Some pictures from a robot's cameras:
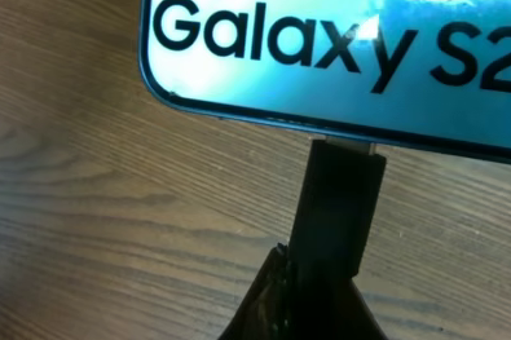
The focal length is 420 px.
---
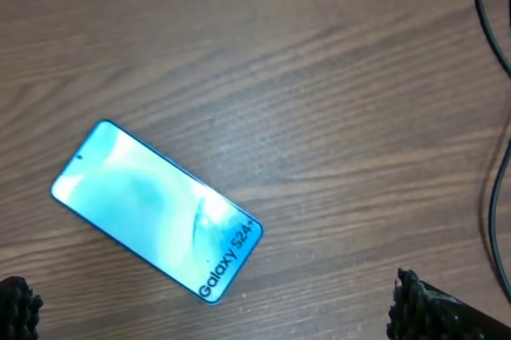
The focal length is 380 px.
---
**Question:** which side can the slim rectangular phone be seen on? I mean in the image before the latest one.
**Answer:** Right

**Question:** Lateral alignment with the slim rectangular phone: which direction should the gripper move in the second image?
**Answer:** Left

